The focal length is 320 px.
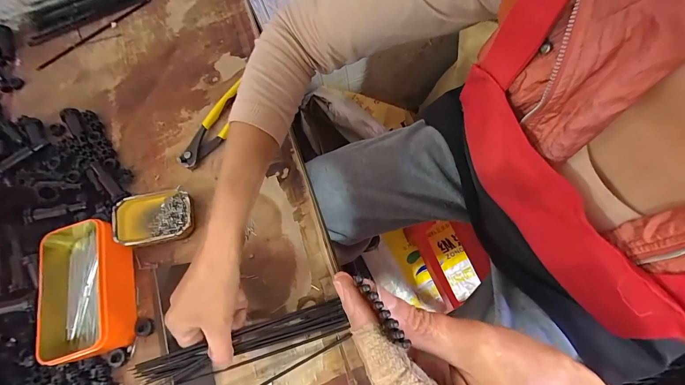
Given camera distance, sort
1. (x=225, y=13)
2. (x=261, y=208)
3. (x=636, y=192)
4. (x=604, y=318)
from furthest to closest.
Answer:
(x=225, y=13) → (x=261, y=208) → (x=604, y=318) → (x=636, y=192)

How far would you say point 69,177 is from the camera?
416mm

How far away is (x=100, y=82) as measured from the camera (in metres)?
0.48

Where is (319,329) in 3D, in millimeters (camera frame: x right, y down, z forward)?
(-24, 143, 336)

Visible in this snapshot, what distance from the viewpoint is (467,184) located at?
493mm

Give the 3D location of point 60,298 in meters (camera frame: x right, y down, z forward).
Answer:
(-0.331, 0.125, 0.376)

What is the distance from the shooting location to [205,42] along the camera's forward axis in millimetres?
477

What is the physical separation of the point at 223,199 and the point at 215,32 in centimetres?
32.3

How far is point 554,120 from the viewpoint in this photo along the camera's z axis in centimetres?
22.3

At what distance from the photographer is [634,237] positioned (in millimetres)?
216

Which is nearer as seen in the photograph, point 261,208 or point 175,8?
point 261,208

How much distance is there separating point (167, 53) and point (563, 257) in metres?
0.56

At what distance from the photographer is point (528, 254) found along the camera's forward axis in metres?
0.46

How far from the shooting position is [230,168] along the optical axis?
0.991 ft

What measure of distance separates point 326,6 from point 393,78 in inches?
30.26

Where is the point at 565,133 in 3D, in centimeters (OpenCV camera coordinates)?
(14.9, -3.9, 21.4)

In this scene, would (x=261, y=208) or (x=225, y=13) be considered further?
(x=225, y=13)

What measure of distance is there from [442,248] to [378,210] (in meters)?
0.64

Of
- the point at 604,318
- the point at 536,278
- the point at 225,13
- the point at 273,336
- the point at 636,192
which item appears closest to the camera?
the point at 636,192

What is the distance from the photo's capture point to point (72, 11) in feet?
1.74

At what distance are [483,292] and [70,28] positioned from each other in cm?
75.5

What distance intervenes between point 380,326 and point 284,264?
23.8 centimetres

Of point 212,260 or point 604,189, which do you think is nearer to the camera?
point 604,189
